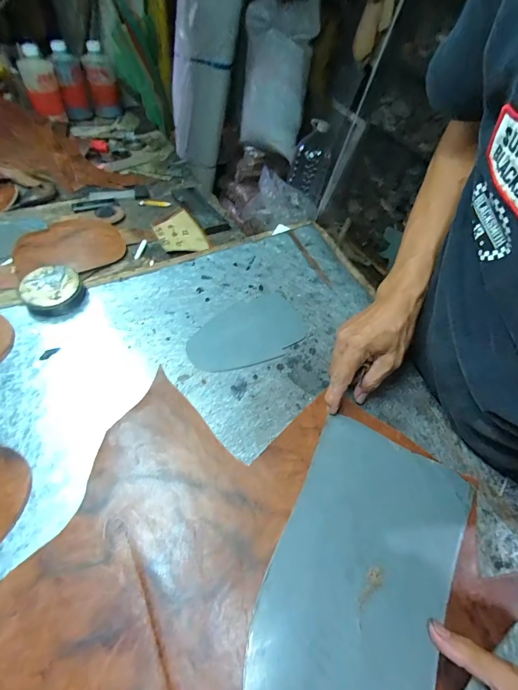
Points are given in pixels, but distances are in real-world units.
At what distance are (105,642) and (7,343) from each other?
347mm

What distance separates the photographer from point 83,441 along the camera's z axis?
363 mm

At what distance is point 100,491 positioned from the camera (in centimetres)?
33.4

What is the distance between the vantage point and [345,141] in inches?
61.22

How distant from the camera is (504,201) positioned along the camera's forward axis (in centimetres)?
22.9

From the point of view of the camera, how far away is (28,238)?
559mm

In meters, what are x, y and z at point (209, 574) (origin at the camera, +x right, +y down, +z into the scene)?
(-0.044, 0.204, 0.302)

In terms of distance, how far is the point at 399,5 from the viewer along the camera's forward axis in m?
1.201

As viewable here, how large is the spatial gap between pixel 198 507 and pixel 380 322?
0.899 ft

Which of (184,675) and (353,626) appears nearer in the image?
(184,675)

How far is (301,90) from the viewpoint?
1.743 meters

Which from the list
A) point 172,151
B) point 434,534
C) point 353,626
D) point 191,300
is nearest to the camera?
point 353,626

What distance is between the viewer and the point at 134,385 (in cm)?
41.0

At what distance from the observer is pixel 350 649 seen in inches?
11.01

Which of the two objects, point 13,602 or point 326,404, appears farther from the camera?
point 326,404

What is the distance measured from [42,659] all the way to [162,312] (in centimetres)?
36.2

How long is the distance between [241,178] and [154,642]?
6.628 feet

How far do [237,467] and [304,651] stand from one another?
0.515 feet

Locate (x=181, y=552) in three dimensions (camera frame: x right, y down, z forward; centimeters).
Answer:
(-7.1, 18.9, 31.0)

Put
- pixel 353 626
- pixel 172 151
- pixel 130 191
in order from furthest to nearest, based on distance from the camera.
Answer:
pixel 172 151 > pixel 130 191 > pixel 353 626

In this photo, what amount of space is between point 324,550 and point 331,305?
1.039 feet

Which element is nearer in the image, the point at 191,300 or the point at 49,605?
the point at 49,605

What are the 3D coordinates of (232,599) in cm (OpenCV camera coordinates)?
(-2.3, 21.8, 29.1)
